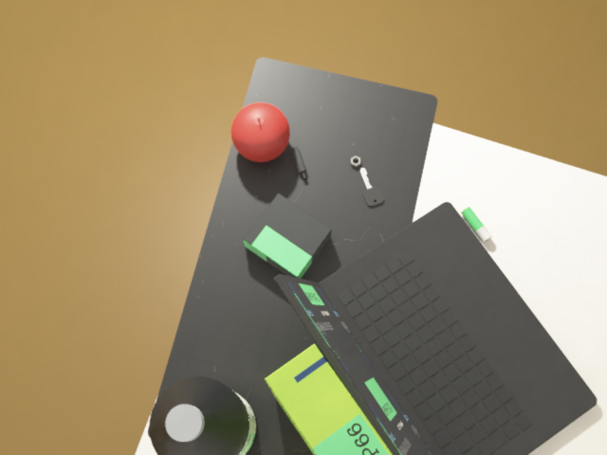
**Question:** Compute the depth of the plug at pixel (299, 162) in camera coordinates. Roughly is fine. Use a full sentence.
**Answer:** From the lens, the plug at pixel (299, 162) is about 39in away.

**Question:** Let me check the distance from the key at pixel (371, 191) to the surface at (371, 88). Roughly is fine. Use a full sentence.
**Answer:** A string stretched from the key at pixel (371, 191) to the surface at (371, 88) would measure 6in.

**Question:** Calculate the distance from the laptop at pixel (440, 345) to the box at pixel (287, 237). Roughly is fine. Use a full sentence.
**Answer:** A string stretched from the laptop at pixel (440, 345) to the box at pixel (287, 237) would measure 9in.

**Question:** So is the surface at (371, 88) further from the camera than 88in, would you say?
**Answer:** nope

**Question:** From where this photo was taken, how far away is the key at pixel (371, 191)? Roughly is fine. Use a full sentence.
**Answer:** Measured from the camera, the key at pixel (371, 191) is 38in away.

